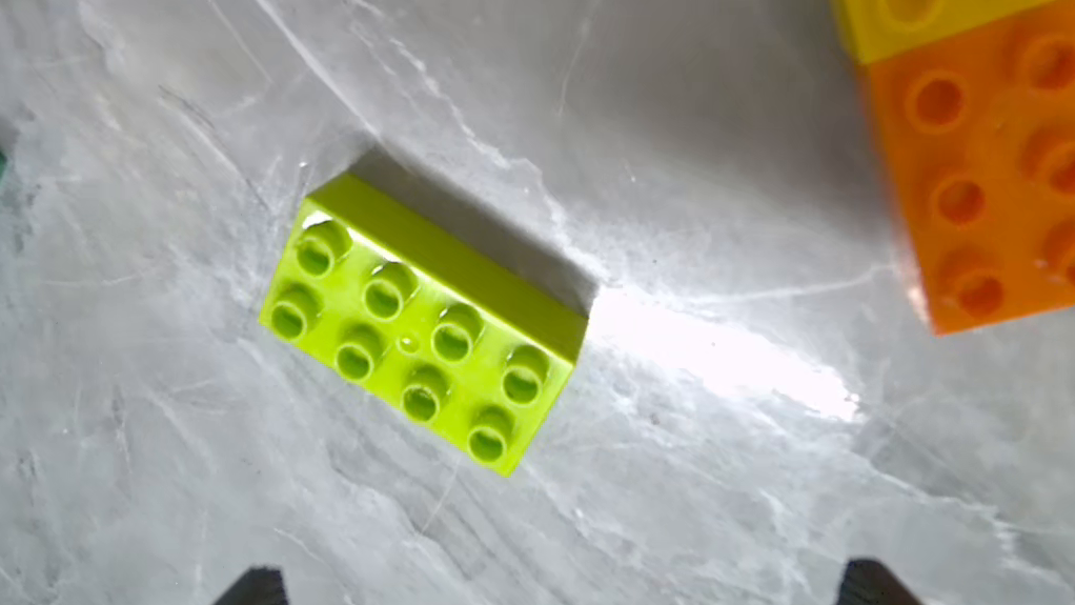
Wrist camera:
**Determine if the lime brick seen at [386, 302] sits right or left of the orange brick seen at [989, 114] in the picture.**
Left.

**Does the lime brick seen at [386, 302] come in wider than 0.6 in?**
Yep.

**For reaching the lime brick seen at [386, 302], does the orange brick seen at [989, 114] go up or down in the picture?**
Down.

